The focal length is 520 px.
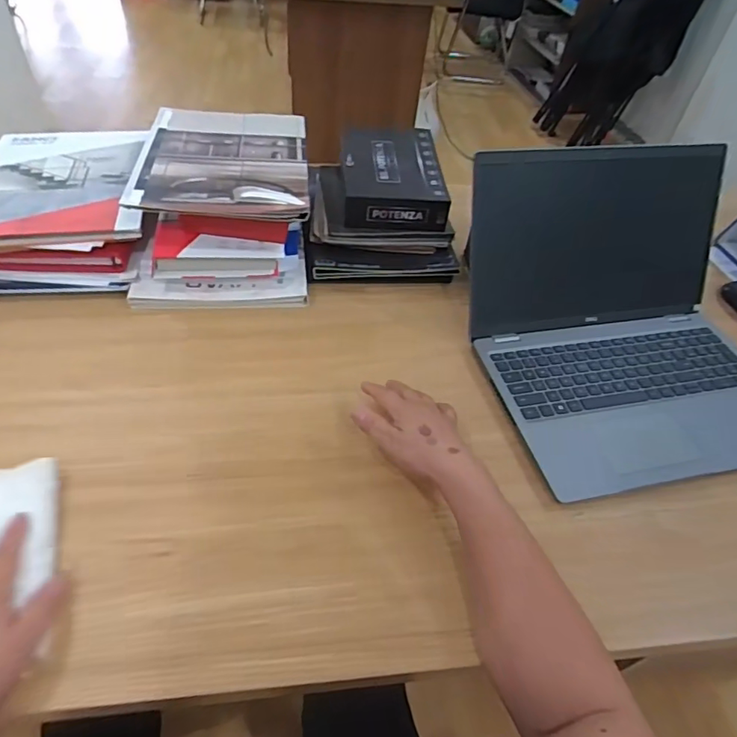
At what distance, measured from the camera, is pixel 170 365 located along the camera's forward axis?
0.606m

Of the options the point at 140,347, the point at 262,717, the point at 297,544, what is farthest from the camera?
the point at 262,717

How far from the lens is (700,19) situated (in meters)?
2.127

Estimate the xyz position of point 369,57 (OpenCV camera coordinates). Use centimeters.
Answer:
(0.2, -135.2, 225.3)

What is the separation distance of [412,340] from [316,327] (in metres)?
0.131

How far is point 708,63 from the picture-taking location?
2.095m

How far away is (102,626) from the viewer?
410 millimetres

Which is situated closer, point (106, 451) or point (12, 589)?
point (12, 589)

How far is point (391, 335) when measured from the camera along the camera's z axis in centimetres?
70.1

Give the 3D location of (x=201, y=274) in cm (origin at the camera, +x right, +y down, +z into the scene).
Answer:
(-21.6, -12.1, 66.4)

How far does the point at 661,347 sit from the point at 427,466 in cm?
41.0

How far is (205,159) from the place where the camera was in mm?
686

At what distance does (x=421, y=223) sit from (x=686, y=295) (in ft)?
1.217

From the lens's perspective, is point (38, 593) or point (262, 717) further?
point (262, 717)

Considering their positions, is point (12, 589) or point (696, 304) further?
point (696, 304)

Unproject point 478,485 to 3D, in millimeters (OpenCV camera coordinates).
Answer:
(93, 100, 443)

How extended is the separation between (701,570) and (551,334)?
0.580 m

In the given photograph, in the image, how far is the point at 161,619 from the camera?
423 millimetres

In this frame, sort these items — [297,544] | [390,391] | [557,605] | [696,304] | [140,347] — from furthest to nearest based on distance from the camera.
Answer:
[696,304] → [140,347] → [390,391] → [297,544] → [557,605]

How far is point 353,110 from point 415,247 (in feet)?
6.512

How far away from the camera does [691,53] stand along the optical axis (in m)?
2.182

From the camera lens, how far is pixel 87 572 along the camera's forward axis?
17.02 inches

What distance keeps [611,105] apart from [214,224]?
239.7cm
